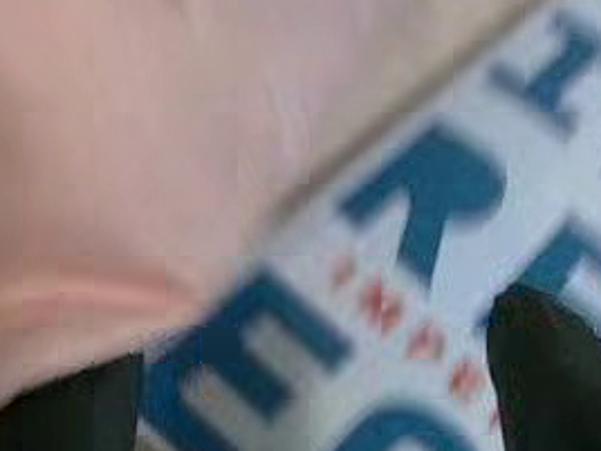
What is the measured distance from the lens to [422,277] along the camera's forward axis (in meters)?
0.156

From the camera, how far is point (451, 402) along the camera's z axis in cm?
14.5

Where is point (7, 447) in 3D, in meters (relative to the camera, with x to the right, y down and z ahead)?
(-0.023, 0.017, 0.070)

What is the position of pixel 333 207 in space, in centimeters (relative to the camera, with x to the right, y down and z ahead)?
(0.5, -0.3, 15.9)

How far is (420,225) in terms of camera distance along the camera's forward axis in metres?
0.162

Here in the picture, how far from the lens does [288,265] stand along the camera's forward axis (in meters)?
0.148

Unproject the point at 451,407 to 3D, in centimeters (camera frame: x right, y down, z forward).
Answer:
(2.3, 2.8, 14.5)

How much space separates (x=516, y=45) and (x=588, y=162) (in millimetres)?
32

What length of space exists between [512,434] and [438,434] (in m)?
0.050

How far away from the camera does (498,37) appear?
0.651ft

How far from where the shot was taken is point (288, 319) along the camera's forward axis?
0.143m

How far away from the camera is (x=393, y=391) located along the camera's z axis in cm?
14.3

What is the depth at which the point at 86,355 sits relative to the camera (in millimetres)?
81

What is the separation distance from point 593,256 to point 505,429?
0.079 meters

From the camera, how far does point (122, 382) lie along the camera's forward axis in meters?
0.084

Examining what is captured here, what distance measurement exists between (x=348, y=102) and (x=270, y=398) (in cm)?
6.4
